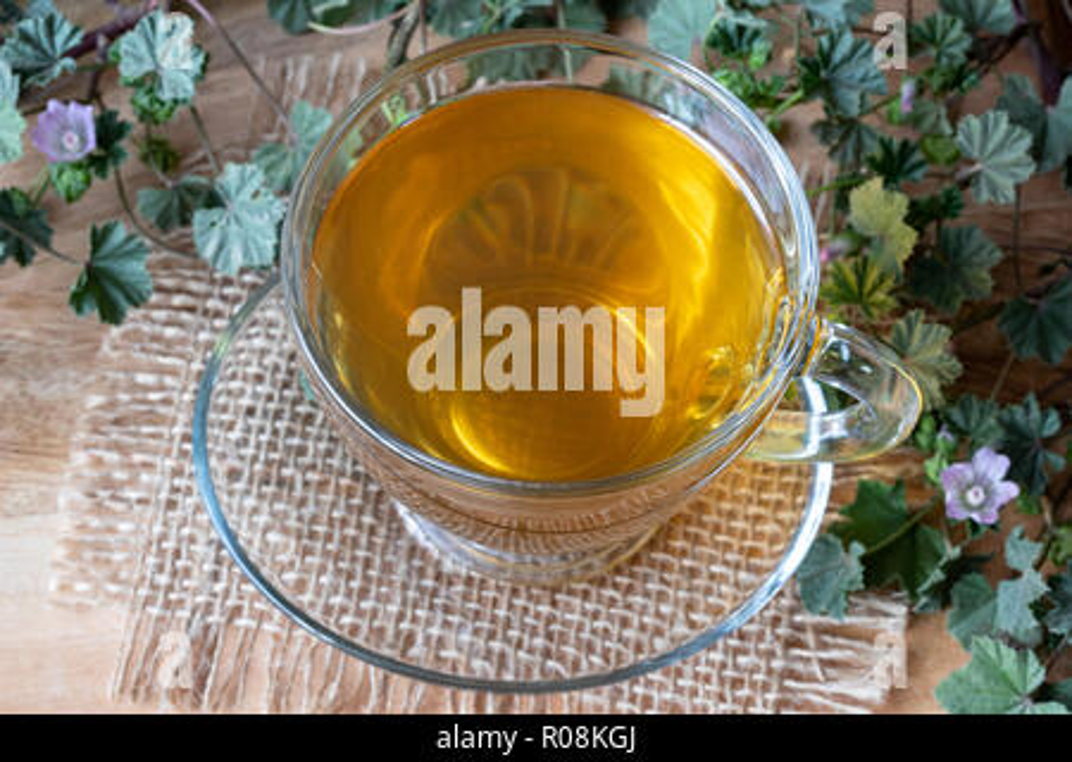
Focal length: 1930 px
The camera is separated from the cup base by 40.2 centimeters.
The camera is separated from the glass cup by 34.5 centimeters.
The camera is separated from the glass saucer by 40.0 centimeters.
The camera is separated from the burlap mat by 40.7 centimeters.
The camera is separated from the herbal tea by 39.5 centimeters.
